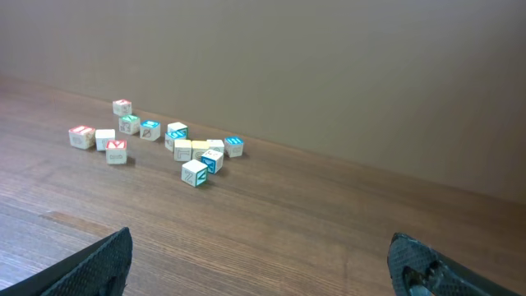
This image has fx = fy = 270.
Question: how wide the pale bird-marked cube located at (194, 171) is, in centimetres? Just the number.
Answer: 4.0

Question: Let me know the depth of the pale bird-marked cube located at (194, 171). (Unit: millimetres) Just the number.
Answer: 420

